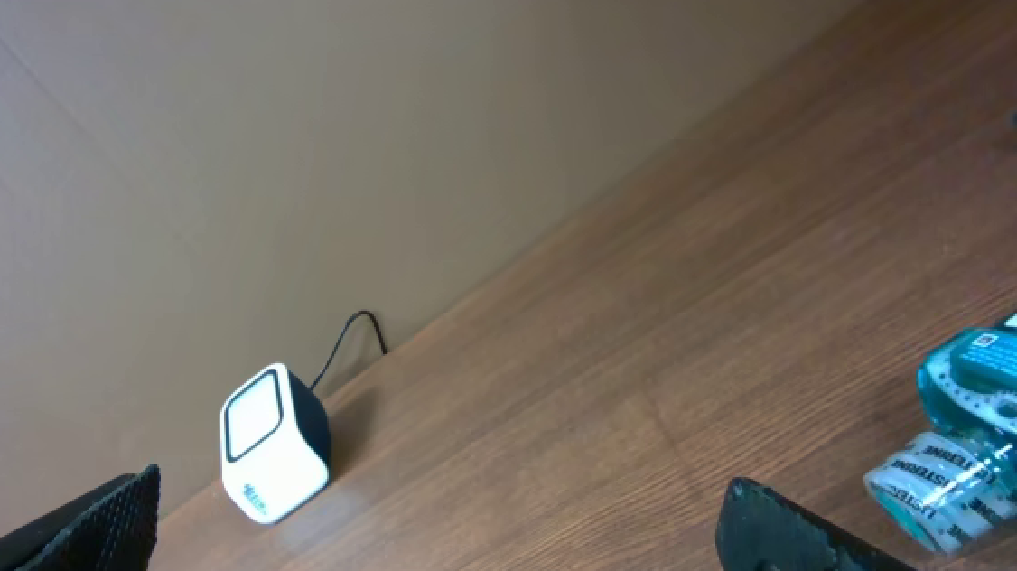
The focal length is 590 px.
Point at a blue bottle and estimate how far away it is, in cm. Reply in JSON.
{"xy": [945, 483], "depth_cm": 18.4}
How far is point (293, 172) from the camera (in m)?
0.585
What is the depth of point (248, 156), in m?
0.575
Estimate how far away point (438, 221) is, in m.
0.614
